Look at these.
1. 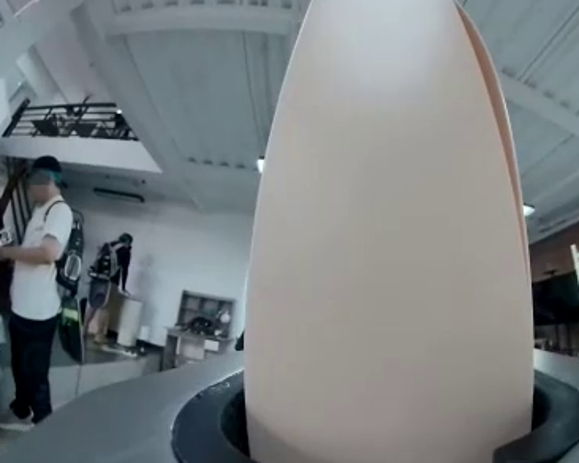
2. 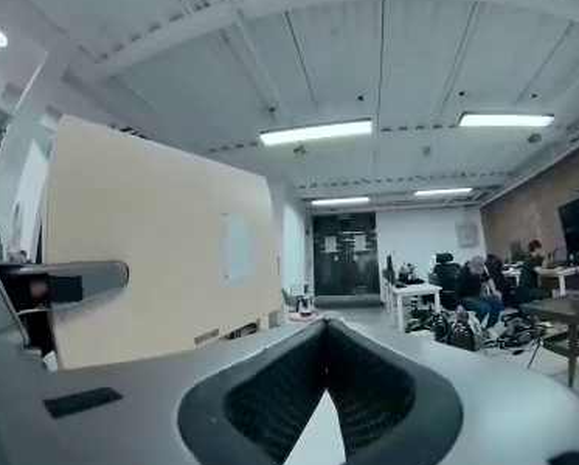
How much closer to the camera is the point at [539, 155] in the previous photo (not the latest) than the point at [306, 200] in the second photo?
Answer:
11.1 feet.
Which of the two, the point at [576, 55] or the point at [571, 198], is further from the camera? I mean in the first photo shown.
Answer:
The point at [571, 198].
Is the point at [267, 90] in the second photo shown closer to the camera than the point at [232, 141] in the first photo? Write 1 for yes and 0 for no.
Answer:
1
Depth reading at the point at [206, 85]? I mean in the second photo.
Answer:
6.8 feet.
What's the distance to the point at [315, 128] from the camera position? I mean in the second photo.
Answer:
7.0 feet.
